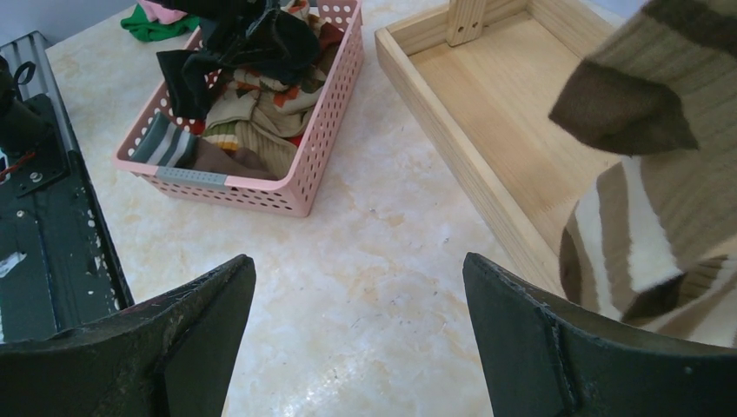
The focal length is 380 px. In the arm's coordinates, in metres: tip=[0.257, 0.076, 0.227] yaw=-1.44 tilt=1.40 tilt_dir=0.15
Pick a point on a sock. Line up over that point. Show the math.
Sock: at (164, 149)
Spot straight below the gripper: (391, 356)
Offset right in the picture ≈ -0.246 m
Offset up in the picture ≈ 0.216 m
Picture right, in the arm's axes = (cos(yaw), sin(yaw)) = (cos(-1.44), sin(-1.44)) = (0.130, -0.991)
Picture up, in the arm's axes = (-sin(yaw), cos(yaw)) = (0.991, 0.130)
Move = offset right · picture right + offset up · picture up = -0.246 · (0.130, -0.991) + 0.216 · (0.991, 0.130) = (0.182, 0.272) m
Target = tip + move = (0.257, 0.076) + (0.182, 0.272) = (0.439, 0.348) m
Length of the move = √(0.182² + 0.272²) = 0.327 m
Lined up to begin with (within 0.02 m)? 0.327 ≥ 0.02, so no
